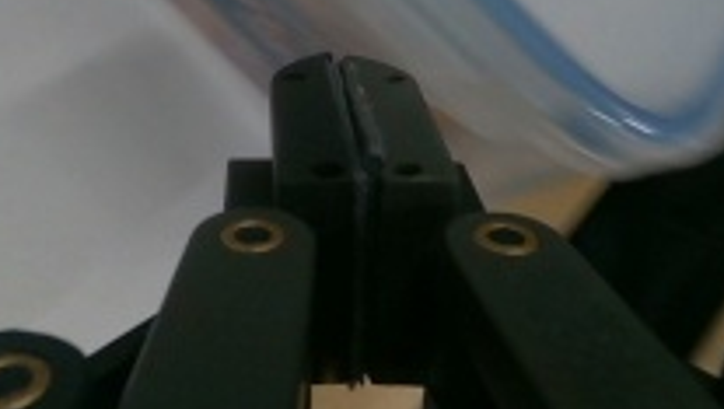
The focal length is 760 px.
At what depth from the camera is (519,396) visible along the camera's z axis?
6.5cm

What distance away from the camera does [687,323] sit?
12.74 inches

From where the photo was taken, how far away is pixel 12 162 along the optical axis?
14.0 cm

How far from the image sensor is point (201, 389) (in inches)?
2.32

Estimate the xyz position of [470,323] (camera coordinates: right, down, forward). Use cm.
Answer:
(1.0, 1.1, 7.4)

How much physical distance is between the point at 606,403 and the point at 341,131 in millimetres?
49

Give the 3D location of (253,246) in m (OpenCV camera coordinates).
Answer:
(-0.011, 0.004, 0.078)

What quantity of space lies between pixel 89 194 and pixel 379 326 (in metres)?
0.08

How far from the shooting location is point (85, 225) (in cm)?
14.3

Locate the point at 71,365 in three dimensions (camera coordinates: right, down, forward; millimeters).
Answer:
(-24, 13, 63)

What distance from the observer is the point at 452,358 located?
8.3cm

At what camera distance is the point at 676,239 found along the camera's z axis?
0.34 meters

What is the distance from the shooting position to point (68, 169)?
0.14m

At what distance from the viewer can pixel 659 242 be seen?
34.1cm
